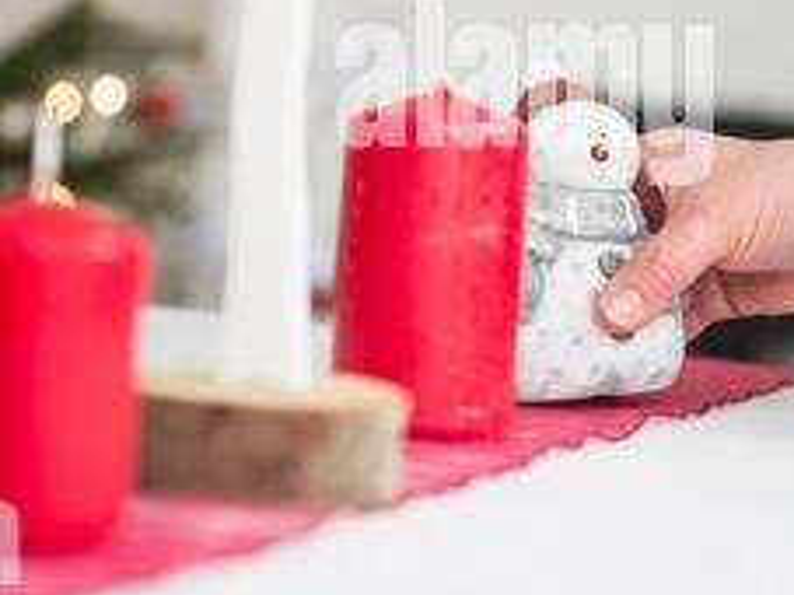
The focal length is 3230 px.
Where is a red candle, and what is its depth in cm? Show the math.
Pixel: (435, 260)
Opposite edges: (428, 96), (442, 435)
Apparent span = sqrt((442 - 428)^2 + (435 - 96)^2) = 339 px
Actual span: about 12.5 cm
Depth = focal length * actual span / apparent span = 3230 * 12.5 / 339 = 119.1 cm
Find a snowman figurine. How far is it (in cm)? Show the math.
Pixel: (585, 260)
Opposite edges: (575, 99), (592, 393)
Apparent span = sqrt((592 - 575)^2 + (393 - 99)^2) = 294 px
Actual span: about 11.8 cm
Depth = focal length * actual span / apparent span = 3230 * 11.8 / 294 = 129.6 cm
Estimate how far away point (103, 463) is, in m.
0.984
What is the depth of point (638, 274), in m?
1.293
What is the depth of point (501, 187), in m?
1.195
